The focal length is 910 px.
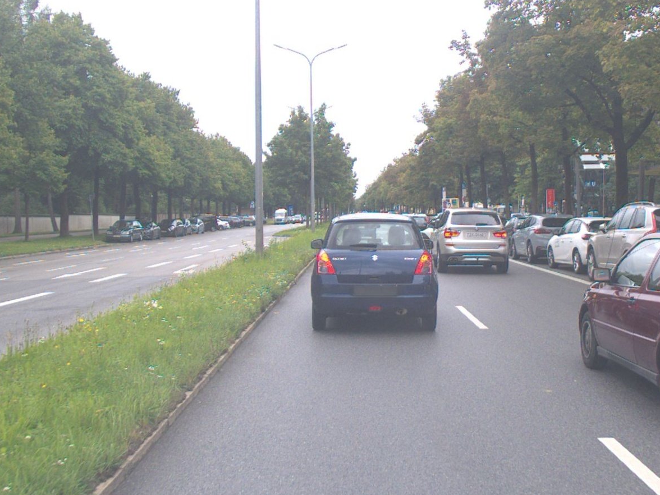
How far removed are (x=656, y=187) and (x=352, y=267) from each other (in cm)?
4436

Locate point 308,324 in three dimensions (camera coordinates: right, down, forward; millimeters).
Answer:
(-302, 1031, 12934)

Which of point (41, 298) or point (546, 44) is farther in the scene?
point (546, 44)

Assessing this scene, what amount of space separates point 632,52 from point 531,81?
8.22 m

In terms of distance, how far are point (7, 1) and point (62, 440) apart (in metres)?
38.6

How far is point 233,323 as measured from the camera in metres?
10.6

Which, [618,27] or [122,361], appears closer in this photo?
[122,361]

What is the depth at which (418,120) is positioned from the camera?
73581 millimetres

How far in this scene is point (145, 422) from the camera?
242 inches

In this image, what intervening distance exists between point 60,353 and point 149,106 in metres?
64.5

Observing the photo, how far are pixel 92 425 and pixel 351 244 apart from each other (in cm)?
633

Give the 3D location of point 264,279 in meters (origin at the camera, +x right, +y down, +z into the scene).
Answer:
(-1.17, 0.54, 16.25)

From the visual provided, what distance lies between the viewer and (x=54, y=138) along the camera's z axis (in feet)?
178

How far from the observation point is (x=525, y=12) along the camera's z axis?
29619 mm

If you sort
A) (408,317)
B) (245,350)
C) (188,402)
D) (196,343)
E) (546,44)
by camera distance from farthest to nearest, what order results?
(546,44), (408,317), (245,350), (196,343), (188,402)

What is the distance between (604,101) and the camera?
1099 inches

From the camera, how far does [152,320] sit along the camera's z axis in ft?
31.1

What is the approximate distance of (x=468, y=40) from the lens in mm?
51534

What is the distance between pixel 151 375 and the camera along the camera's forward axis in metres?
7.29

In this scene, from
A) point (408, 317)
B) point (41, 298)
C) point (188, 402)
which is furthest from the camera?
point (41, 298)

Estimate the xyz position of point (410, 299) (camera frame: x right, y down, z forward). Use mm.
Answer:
(981, 611, 11053)

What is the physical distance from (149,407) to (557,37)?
73.9ft
